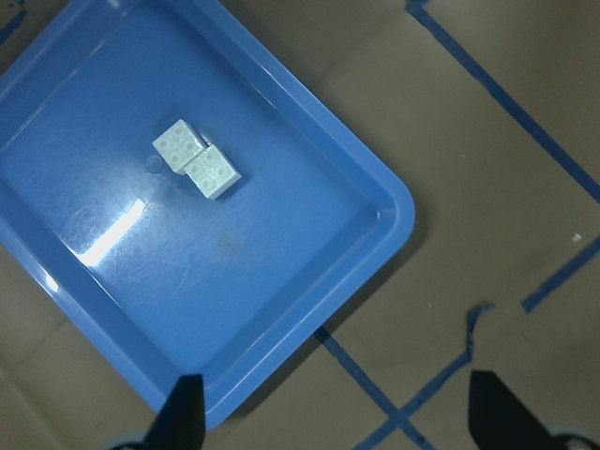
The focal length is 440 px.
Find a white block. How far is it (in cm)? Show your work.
Pixel: (213, 173)
Endpoints: (198, 156), (225, 189)
Apparent size = √((225 - 198)² + (189 - 156)²) = 43 px
Physical size ≈ 3.5 cm
Depth = focal length × physical size / apparent size = 440 × 3.5 / 43 = 35.8 cm
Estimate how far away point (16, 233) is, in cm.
35.2
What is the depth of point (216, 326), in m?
0.366
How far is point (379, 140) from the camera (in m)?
0.359
